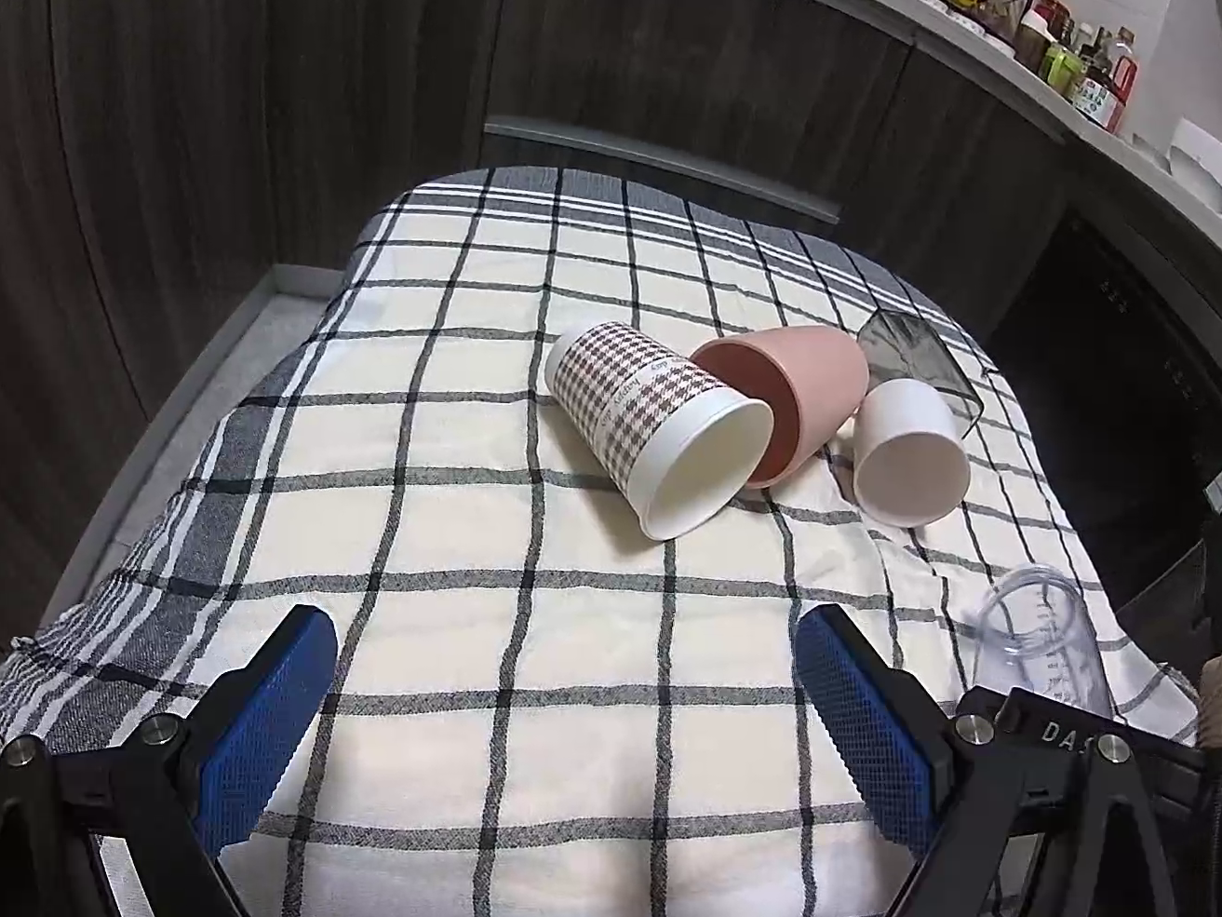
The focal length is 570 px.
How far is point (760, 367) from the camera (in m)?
0.248
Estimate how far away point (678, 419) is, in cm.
21.6
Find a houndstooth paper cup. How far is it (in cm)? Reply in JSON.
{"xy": [652, 424], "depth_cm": 22.2}
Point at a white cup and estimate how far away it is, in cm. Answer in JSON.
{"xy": [913, 456], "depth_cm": 26.1}
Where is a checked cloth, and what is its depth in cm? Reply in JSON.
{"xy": [480, 563], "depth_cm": 22.8}
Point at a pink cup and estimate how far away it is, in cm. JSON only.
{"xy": [797, 386], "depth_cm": 23.7}
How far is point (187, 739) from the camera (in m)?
0.062
